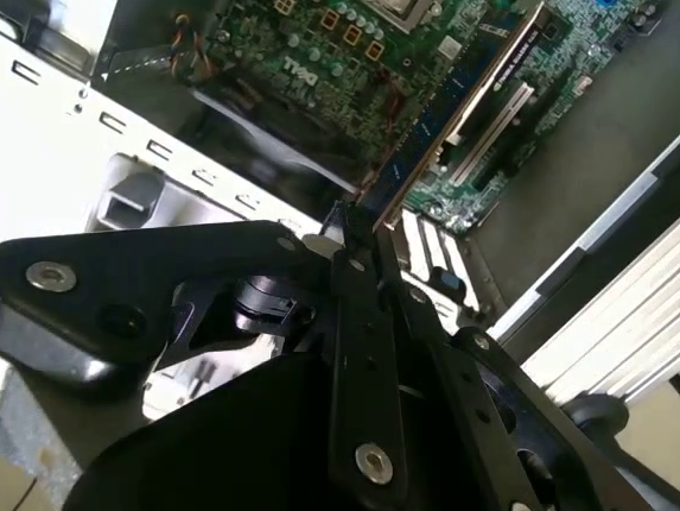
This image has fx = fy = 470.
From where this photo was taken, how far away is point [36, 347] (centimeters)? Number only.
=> 6.4
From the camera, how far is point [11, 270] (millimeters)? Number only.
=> 67
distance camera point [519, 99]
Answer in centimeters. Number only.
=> 33.0
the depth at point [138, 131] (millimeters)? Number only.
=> 206
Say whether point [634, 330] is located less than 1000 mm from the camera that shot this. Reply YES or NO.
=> YES
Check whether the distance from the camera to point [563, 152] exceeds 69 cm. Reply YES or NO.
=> NO
